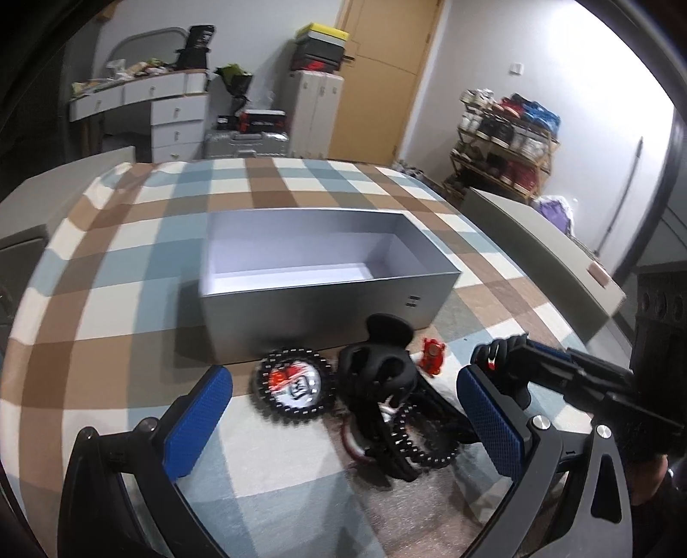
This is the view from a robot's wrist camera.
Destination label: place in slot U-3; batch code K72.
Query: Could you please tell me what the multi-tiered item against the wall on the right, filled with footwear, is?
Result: It is a shoe rack.
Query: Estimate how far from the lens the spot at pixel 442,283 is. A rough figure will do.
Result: 0.19 m
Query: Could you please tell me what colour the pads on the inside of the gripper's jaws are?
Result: The pads are blue.
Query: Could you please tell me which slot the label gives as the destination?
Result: Slot U-3
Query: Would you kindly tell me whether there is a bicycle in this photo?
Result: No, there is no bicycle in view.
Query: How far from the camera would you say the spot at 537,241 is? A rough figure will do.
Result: 0.40 m
